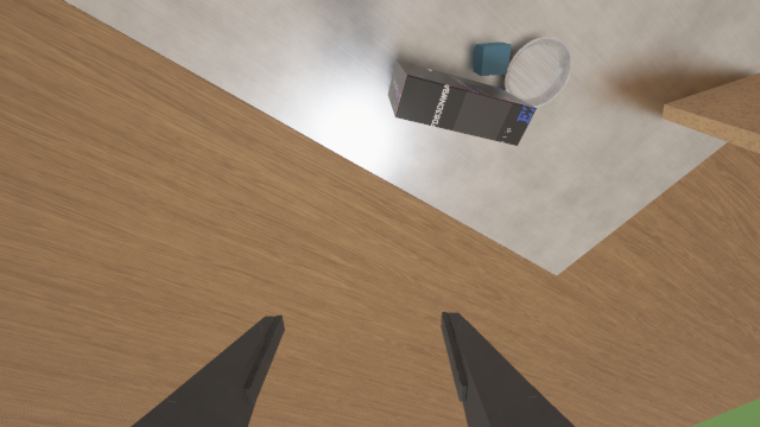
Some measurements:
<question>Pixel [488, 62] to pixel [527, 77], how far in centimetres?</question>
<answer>5.6</answer>
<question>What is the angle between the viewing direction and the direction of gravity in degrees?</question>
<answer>34</answer>
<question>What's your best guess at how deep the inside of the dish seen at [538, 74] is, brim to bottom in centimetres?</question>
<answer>0.9</answer>
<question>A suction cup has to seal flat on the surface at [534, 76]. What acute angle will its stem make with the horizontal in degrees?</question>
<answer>90</answer>
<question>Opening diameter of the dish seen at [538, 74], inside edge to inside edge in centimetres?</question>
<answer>5.9</answer>
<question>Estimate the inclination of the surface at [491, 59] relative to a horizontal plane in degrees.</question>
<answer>0</answer>
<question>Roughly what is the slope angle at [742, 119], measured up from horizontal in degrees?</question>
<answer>90</answer>
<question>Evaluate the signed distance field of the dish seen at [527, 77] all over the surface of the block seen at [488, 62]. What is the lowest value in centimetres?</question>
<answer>0.4</answer>
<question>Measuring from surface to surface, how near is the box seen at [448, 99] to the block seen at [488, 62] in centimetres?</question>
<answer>0.7</answer>
